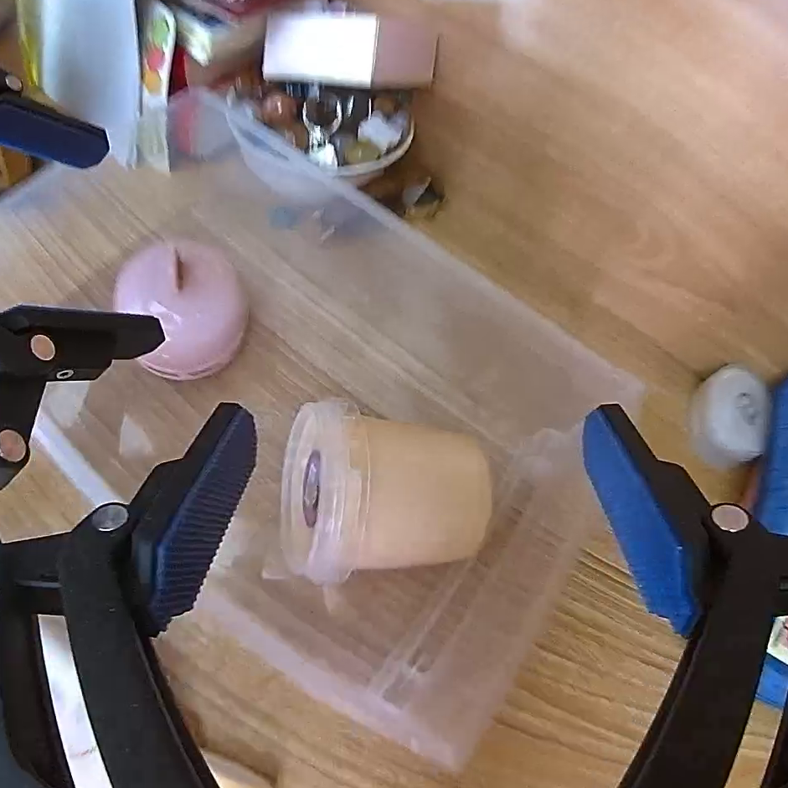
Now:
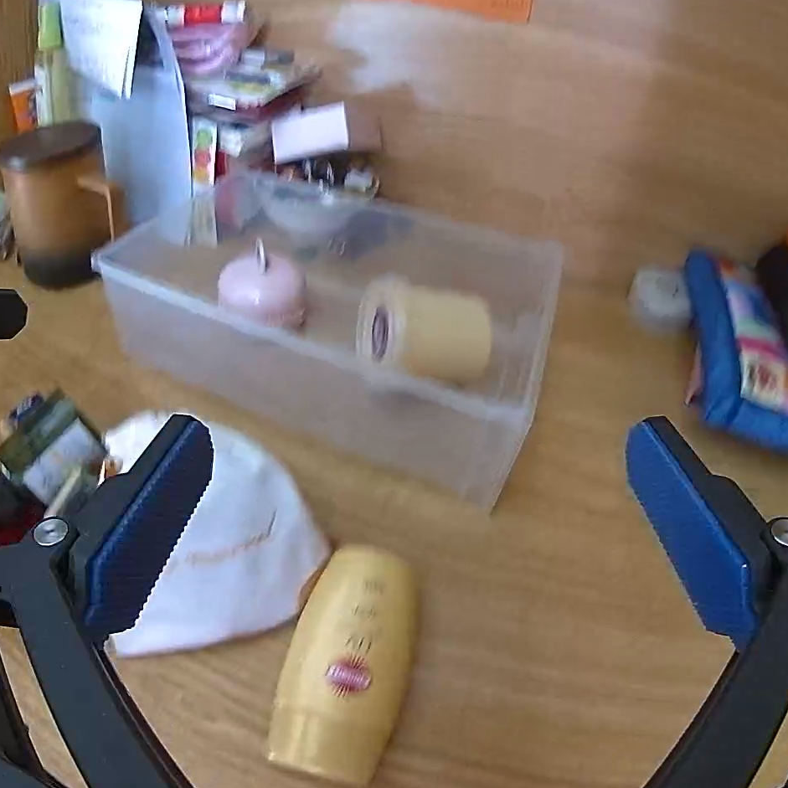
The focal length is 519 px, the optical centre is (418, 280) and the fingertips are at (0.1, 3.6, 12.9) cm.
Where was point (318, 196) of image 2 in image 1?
[301, 157]
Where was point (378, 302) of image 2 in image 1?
[313, 445]
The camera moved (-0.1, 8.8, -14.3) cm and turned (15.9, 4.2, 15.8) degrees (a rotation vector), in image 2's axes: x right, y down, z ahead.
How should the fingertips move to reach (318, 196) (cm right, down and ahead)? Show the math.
In image 1: (301, 157)
Lens distortion: small
Without the rotation = (301, 157) rotated by (-15.9, -4.2, -15.8) degrees = (253, 342)
Parallax in y = 342 - 196 = 146 px
Pixels from centre = 342 - 280 = 62 px
Depth = (focal length * move down - pixels from centre * move ahead) / parallax = (519 * 8.8 - 62 * (-14.3)) / 146 = (4567.2 - (-886.6)) / 146 = 5453.8 / 146 = 37.4 cm
Right of the camera: about -7.4 cm
Down from the camera: about -6.2 cm
From the fingertips = (right, down, depth) - fingertips = (-7.4, -6.2, 37.4) - (0.1, 3.6, 12.9) = (-7.5, -9.8, 24.5) cm
Between the fingers? no
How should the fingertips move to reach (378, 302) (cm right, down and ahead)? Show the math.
In image 1: (313, 445)
Lens distortion: small
Without the rotation = (313, 445) rotated by (-15.9, -4.2, -15.8) degrees = (333, 660)
Parallax in y = 660 - 302 = 358 px
Pixels from centre = 660 - 280 = 380 px
Depth = (focal length * move down - pixels from centre * move ahead) / parallax = (519 * 8.8 - 380 * (-14.3)) / 358 = (4567.2 - (-5434)) / 358 = 10001.2 / 358 = 27.9 cm
Right of the camera = (x - centre x) * depth / focal length = (378 - 418) * 27.9 / 519 = -2.2 cm
Down from the camera = (y - centre y) * depth / focal length = (302 - 280) * 27.9 / 519 = 1.2 cm
From the fingertips = (right, down, depth) - fingertips = (-2.2, 1.2, 27.9) - (0.1, 3.6, 12.9) = (-2.3, -2.4, 15.0) cm
Between the fingers? no
